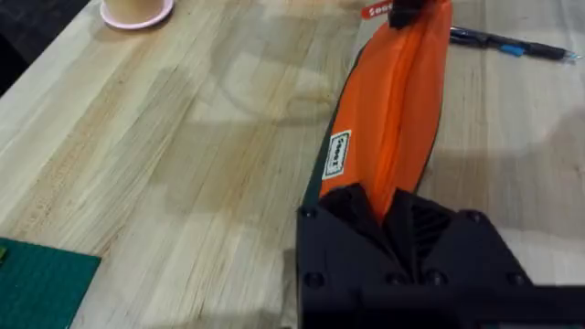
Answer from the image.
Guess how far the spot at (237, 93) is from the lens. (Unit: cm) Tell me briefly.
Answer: It's 32.4 cm away.
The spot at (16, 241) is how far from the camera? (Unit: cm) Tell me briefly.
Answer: Close to 24.9 cm.
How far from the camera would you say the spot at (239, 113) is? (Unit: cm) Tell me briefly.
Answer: The depth is 31.2 cm.
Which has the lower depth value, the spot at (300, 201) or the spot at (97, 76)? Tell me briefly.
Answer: The spot at (300, 201) is closer to the camera.
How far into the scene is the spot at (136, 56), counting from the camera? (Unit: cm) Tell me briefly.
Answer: It's roughly 34.9 cm from the lens.
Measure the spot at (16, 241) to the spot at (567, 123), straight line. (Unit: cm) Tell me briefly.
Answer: It comes to 47.5 cm.
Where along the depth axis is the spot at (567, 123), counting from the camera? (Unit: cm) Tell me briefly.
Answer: Around 30.8 cm.
